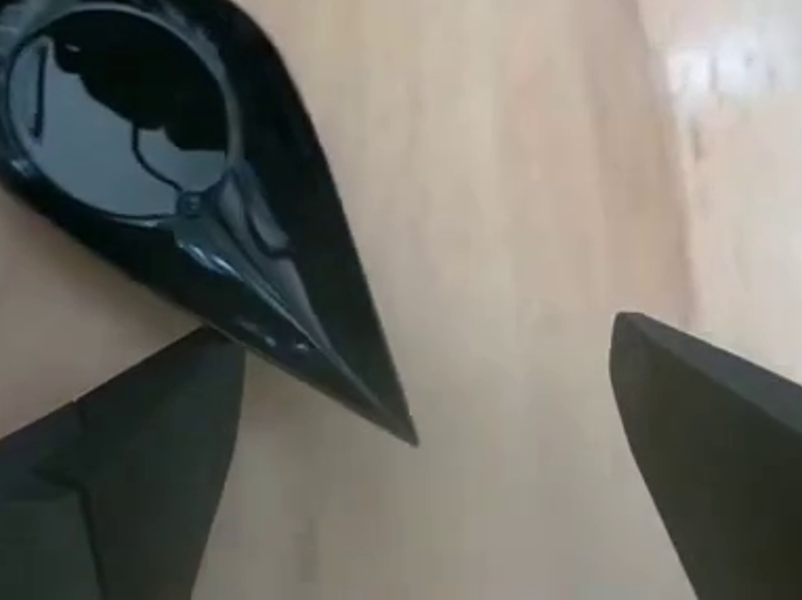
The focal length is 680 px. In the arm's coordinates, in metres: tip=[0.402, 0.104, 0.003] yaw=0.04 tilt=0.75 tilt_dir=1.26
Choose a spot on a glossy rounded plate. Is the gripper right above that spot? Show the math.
Glossy rounded plate: pixel (135, 118)
Spot straight below the gripper: (402, 357)
Error right in the image: about -0.049 m
Error up in the image: about 0.030 m
Image right, in the arm's axes = (cos(yaw), sin(yaw)) = (cos(0.04), sin(0.04)) = (0.999, 0.040)
Image up, in the arm's axes = (-sin(yaw), cos(yaw)) = (-0.040, 0.999)
Move = error right * image right + error up * image up = -0.049 * (0.999, 0.040) + 0.030 * (-0.040, 0.999) = (-0.050, 0.028) m
Goal = tip + move = (0.402, 0.104) + (-0.050, 0.028) = (0.352, 0.132) m
Distance to move = sqrt((-0.050)^2 + 0.028^2) = 0.057 m
Lined up (within 0.02 m)? 0.057 >= 0.02, so no
